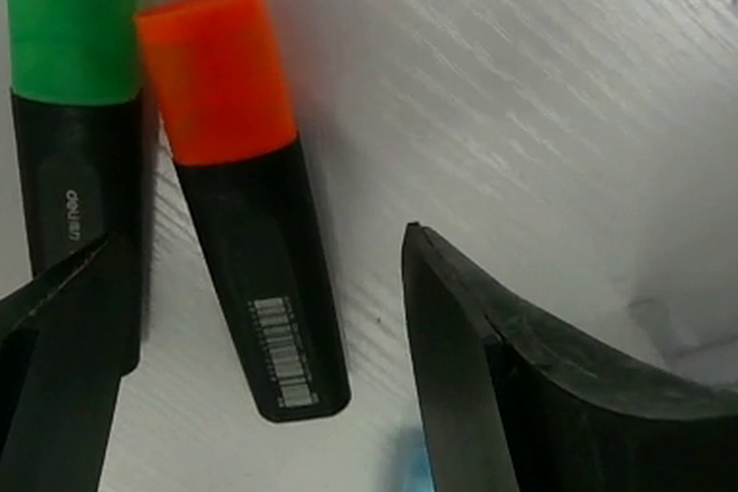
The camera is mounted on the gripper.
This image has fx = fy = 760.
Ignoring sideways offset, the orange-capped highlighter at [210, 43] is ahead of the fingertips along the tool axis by 3.3 centimeters.
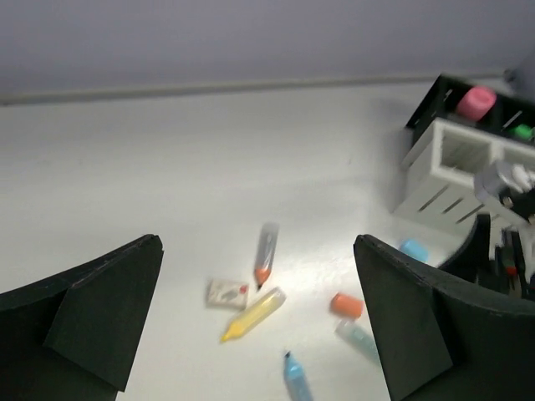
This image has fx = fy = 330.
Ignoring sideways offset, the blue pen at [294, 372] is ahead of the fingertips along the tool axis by 1.3 centimeters.
